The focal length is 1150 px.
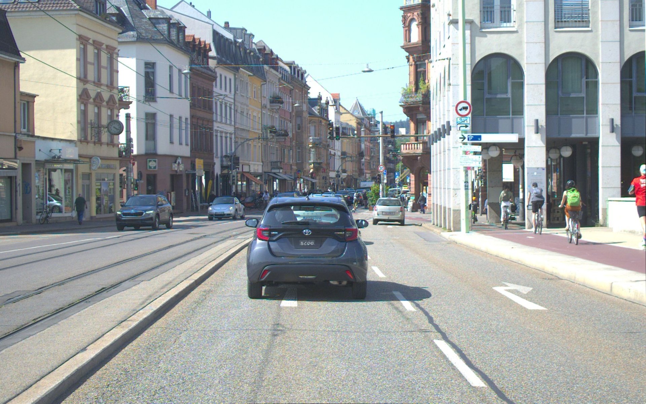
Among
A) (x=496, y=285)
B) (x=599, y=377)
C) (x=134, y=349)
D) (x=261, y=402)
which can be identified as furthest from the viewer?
(x=496, y=285)

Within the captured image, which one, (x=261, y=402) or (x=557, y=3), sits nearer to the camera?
(x=261, y=402)

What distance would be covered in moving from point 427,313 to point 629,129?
31.2m

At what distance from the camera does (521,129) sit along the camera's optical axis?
146 ft

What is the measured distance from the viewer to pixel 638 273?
64.1ft

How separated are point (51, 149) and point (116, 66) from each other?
12227 mm

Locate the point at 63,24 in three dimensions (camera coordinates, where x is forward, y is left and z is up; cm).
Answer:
(6626, 1477, 989)

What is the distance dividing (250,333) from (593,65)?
3436 centimetres

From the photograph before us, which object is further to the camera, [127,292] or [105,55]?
[105,55]

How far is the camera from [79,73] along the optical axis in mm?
66227

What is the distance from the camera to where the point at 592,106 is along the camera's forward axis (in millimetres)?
44473

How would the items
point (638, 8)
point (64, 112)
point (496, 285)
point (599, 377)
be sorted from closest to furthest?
point (599, 377) → point (496, 285) → point (638, 8) → point (64, 112)

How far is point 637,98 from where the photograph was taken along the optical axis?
44599mm

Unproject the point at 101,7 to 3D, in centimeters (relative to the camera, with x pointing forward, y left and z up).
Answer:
(6938, 1323, 1140)

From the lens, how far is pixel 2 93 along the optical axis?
5463 cm

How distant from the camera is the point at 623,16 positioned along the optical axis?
44.0 metres

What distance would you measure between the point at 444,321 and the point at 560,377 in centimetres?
430

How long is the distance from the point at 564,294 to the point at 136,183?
203ft

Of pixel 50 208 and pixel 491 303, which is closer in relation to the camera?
pixel 491 303

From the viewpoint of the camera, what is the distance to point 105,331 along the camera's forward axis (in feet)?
39.4

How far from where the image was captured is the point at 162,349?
11.2m

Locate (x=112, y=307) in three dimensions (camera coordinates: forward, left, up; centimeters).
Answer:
(1467, 265, -139)

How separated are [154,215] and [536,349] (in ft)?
133
